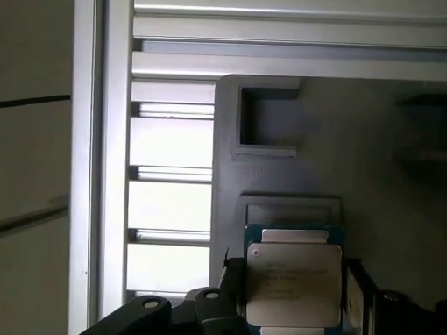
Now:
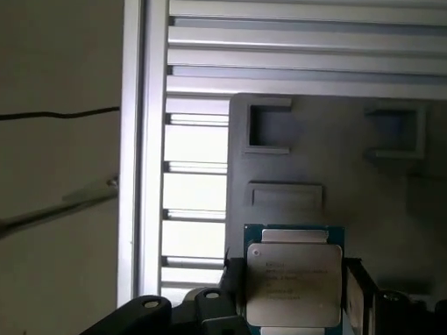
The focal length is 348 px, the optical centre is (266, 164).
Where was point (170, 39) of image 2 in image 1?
[137, 4]
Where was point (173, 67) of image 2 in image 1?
[141, 41]
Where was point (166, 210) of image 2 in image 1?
[135, 230]
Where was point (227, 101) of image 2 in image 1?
[213, 86]
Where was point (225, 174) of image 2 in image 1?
[210, 183]
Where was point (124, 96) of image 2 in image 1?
[78, 78]
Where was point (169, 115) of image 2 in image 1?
[137, 105]
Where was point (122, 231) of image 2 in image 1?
[75, 258]
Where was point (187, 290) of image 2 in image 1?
hidden
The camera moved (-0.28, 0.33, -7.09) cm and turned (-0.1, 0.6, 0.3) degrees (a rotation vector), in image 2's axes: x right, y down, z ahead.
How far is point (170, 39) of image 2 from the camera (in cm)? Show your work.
In image 1: (137, 4)
Lens distortion: small
Without the rotation = (137, 4) rotated by (0.1, -0.6, -0.3) degrees = (132, 3)
Shift in x = 132 − 170 = -38 px
Pixels from centre = 132 − 266 = -134 px
Depth = (focal length × move right − pixels from centre × move ahead) ÷ shift = (348 × (-0.28) − (-134) × (-7.09)) ÷ (-38) = (-97.44 − 950.06) ÷ (-38) = -1047.5 ÷ (-38) = 27.6 cm
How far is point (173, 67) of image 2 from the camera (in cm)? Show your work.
In image 1: (141, 41)
Lens distortion: small
Without the rotation = (141, 41) rotated by (0.1, -0.6, -0.3) degrees = (136, 41)
Shift in x = 136 − 173 = -37 px
Pixels from centre = 136 − 266 = -130 px
Depth = (focal length × move right − pixels from centre × move ahead) ÷ shift = (348 × (-0.28) − (-130) × (-7.09)) ÷ (-37) = (-97.44 − 921.7) ÷ (-37) = -1019.14 ÷ (-37) = 27.5 cm
